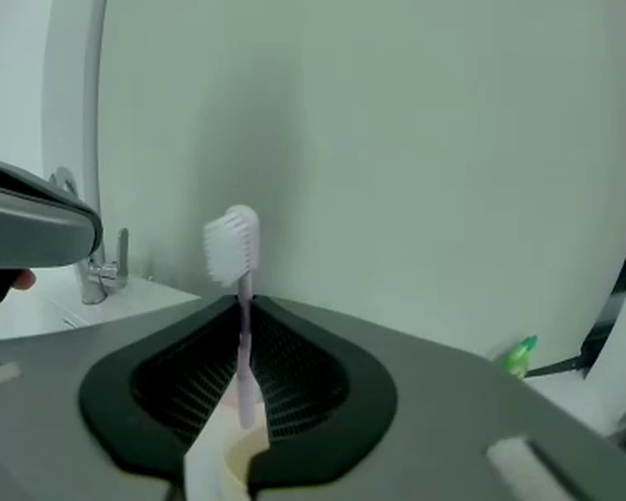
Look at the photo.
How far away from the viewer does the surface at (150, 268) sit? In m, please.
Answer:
0.61
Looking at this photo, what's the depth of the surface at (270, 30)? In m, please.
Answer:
0.37
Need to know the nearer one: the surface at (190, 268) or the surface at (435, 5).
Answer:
surface at (435, 5)
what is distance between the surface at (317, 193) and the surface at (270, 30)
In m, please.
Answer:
0.35
